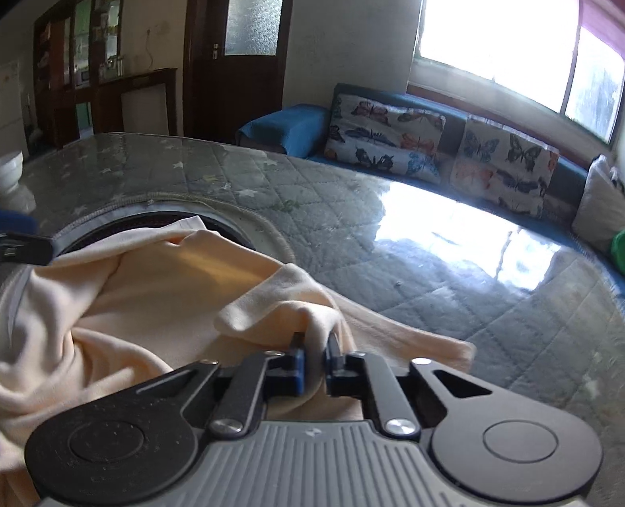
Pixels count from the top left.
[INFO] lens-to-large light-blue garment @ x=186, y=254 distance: Not in this picture.
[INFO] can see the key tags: No.
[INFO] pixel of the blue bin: Not visible.
